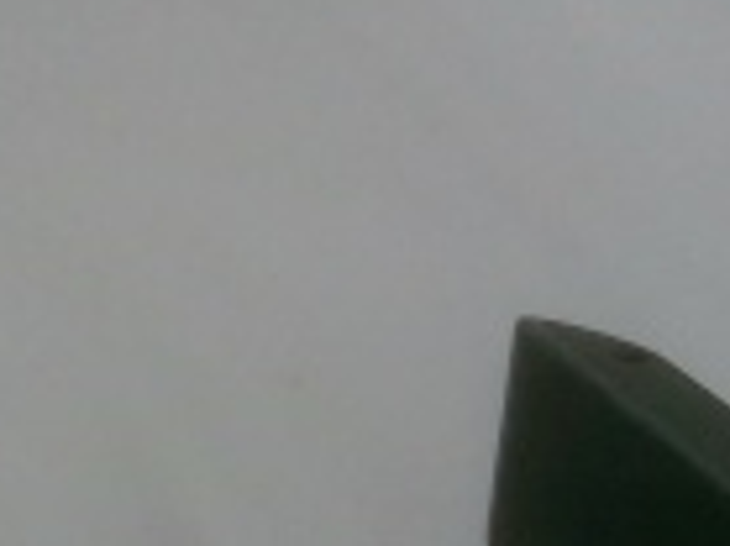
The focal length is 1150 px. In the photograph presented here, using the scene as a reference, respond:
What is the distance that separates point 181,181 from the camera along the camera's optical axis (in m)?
0.269

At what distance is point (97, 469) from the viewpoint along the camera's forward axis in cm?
21.3

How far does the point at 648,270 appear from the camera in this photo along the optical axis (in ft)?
0.934

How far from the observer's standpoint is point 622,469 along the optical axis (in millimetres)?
90

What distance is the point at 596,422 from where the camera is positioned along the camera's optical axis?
0.093 meters

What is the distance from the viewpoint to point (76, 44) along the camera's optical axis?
29.2 centimetres

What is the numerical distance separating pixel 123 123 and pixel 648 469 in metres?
0.211

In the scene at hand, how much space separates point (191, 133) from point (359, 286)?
5.8 cm

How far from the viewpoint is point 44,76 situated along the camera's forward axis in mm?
281

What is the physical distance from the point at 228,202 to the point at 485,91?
8.3 centimetres

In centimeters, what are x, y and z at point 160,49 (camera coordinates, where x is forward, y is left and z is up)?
(29.8, 5.4, 5.9)

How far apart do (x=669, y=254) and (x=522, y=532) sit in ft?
0.639

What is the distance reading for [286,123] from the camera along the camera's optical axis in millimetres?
290

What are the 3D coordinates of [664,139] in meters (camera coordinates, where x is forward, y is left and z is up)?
(0.318, -0.073, 0.034)

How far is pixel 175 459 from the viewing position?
219 mm

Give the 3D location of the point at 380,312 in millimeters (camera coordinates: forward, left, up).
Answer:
(257, -2, -9)

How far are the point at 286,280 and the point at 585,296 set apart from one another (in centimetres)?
6.8
